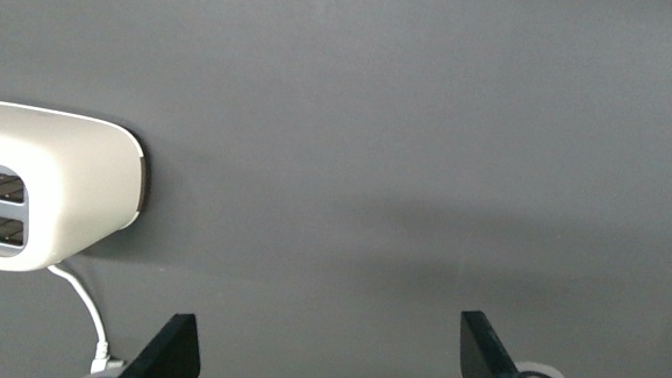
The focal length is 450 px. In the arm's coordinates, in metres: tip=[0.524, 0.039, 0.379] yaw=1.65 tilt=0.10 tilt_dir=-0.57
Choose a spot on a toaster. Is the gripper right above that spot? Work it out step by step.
Toaster: pixel (57, 184)
Going straight down, the gripper lands at: (370, 169)
Offset right in the image: about -0.277 m
Offset up in the image: about 0.014 m (measured in the arm's xy plane; from this camera angle, the point appears below the landing spot)
Image right, in the arm's axes = (cos(yaw), sin(yaw)) = (cos(1.65), sin(1.65)) = (-0.079, 0.997)
Image up, in the arm's axes = (-sin(yaw), cos(yaw)) = (-0.997, -0.079)
Move = offset right * image right + offset up * image up = -0.277 * (-0.079, 0.997) + 0.014 * (-0.997, -0.079) = (0.008, -0.277) m
Goal = tip + move = (0.524, 0.039) + (0.008, -0.277) = (0.532, -0.238) m
Length of the move = sqrt(0.008^2 + (-0.277)^2) = 0.277 m
Lined up (within 0.02 m)? 0.277 >= 0.02, so no
